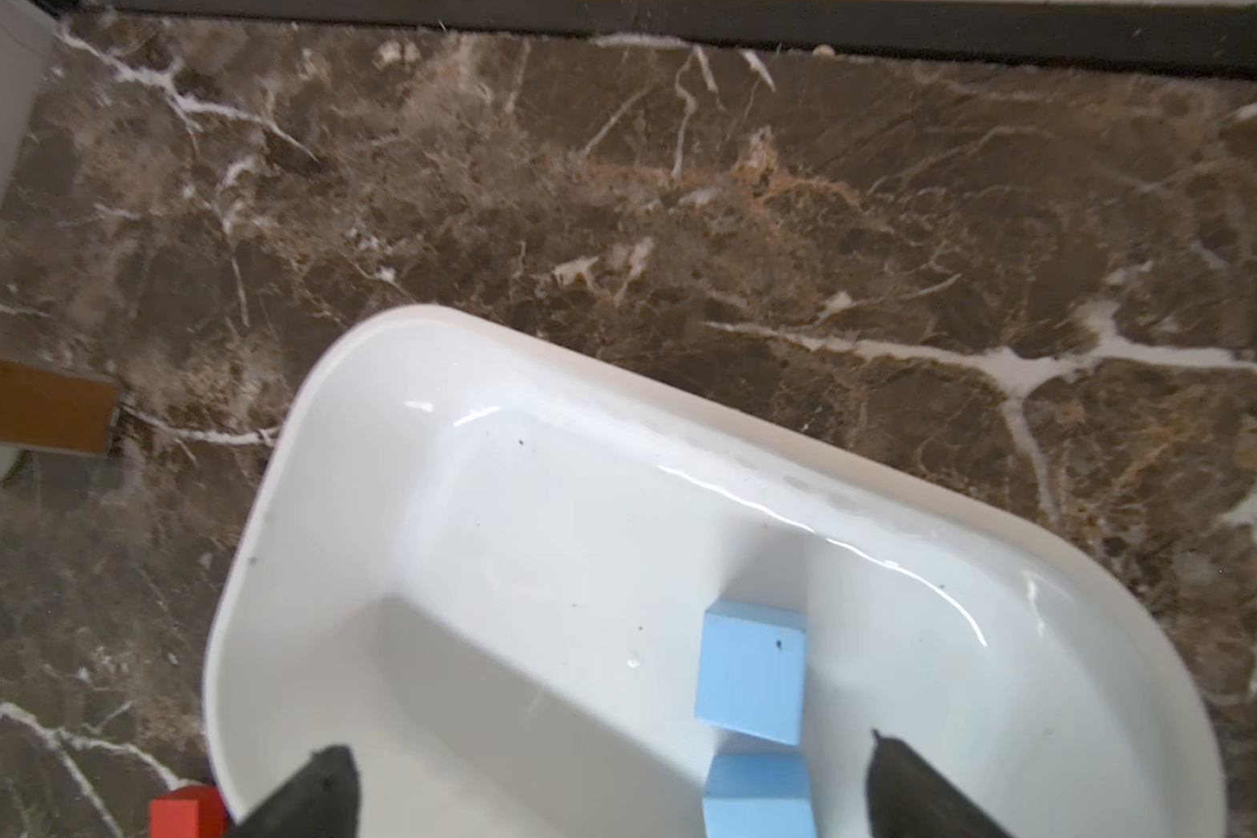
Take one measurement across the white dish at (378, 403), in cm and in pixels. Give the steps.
Actual size ≈ 24.8 cm
Opposite edges: (212, 627), (1158, 627)
Size in pixels = 1158 - 212 = 946 px
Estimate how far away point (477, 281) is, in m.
0.238
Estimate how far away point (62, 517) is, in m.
0.314
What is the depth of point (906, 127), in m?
0.188
